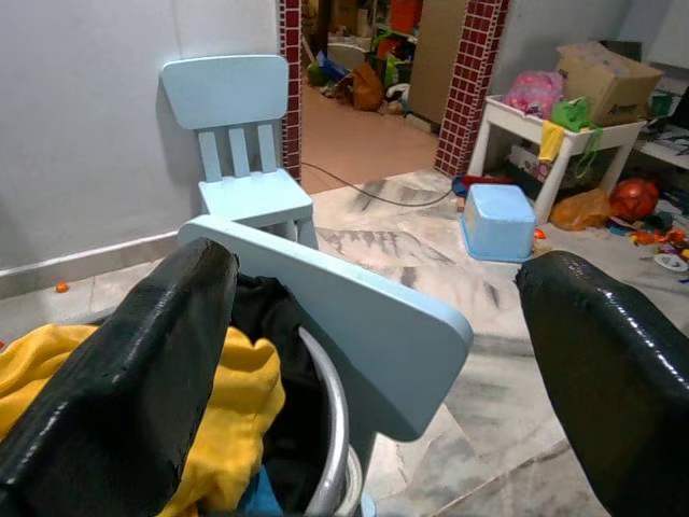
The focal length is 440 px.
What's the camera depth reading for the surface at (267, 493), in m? 0.34 m
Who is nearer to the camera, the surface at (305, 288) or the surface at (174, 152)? The surface at (305, 288)
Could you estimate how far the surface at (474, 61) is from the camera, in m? 1.79 m
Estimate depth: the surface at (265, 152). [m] 1.40 m
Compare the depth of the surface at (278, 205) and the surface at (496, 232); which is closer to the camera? The surface at (278, 205)
